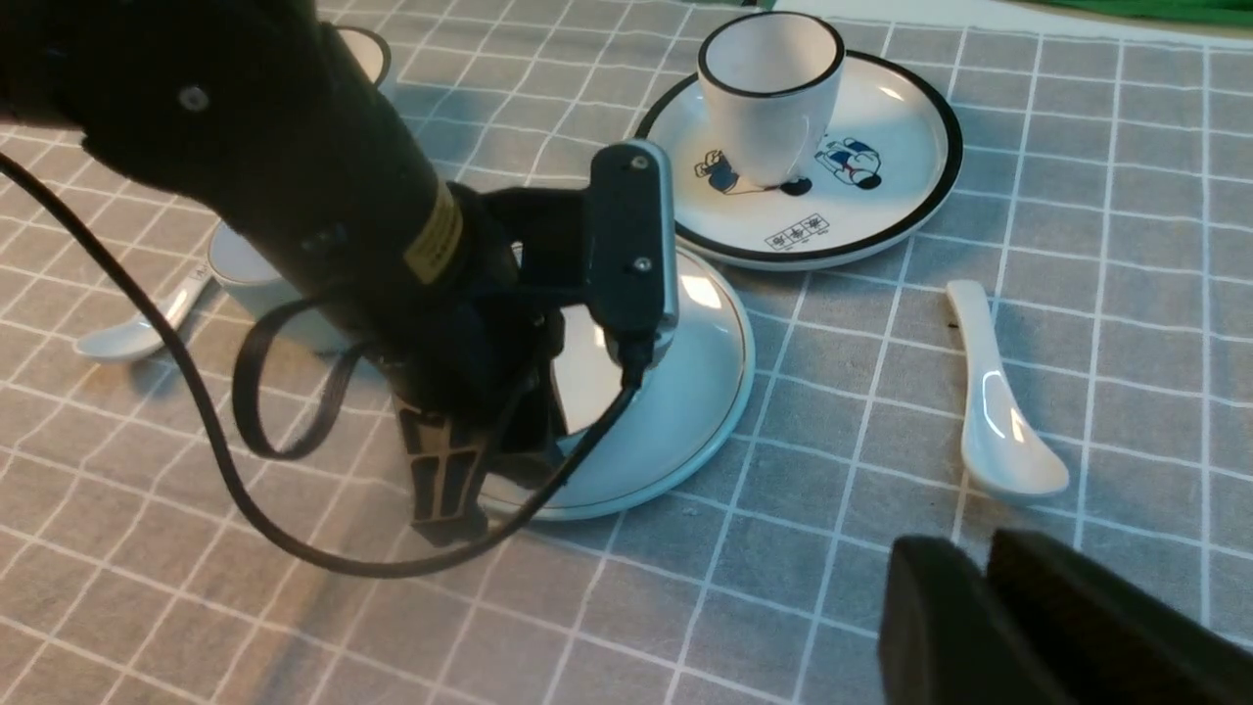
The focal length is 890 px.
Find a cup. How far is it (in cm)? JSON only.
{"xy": [771, 55], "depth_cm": 50.2}
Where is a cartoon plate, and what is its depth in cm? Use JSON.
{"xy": [876, 179], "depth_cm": 52.5}
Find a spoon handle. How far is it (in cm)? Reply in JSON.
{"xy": [967, 297], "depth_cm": 45.9}
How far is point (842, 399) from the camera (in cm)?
44.4
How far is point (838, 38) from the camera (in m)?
0.483
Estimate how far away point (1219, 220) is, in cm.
48.1
